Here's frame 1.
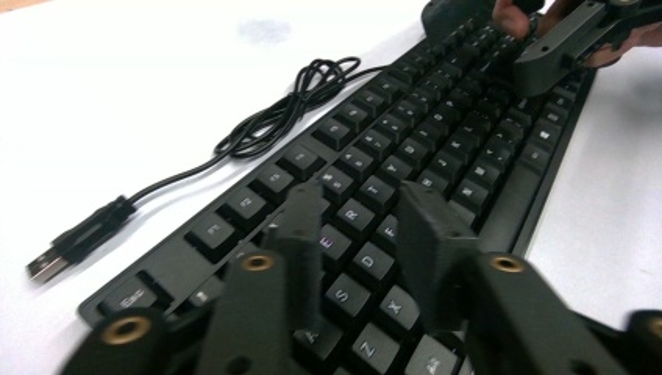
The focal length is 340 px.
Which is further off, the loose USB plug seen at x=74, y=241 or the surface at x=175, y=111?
surface at x=175, y=111
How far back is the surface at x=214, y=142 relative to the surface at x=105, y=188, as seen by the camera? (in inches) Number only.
1.1
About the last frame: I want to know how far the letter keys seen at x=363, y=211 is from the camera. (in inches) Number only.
6.2
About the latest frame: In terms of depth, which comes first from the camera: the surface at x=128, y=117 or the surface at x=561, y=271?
surface at x=561, y=271
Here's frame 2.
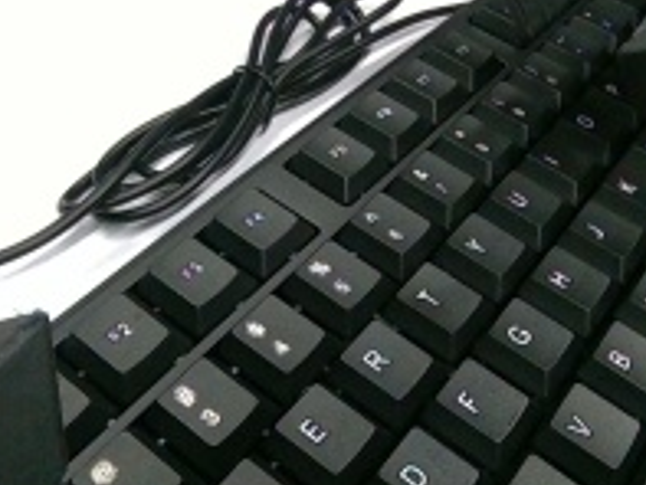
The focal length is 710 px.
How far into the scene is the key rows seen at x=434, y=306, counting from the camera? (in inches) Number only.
5.6
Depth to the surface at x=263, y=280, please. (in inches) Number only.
5.8
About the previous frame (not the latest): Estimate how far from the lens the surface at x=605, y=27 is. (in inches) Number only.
5.9
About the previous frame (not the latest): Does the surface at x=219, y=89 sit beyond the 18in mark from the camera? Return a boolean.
false
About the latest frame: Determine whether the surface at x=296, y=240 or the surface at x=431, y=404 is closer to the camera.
surface at x=431, y=404
